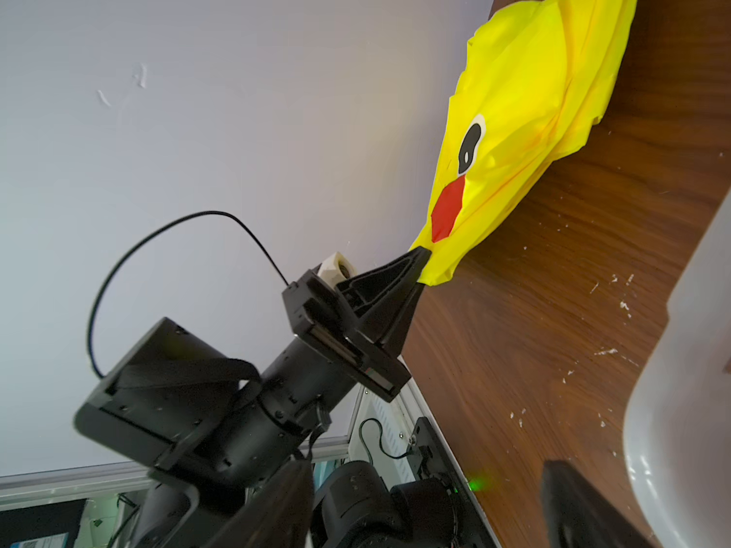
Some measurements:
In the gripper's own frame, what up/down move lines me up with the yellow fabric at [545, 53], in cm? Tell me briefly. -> Go 12.6 centimeters up.
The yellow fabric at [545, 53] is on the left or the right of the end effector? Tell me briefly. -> Pretty sure it's right.
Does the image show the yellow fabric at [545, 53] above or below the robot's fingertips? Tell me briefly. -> In the image, the yellow fabric at [545, 53] is above the robot's fingertips.
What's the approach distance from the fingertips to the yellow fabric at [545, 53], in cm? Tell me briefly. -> Roughly 21.0 centimeters.
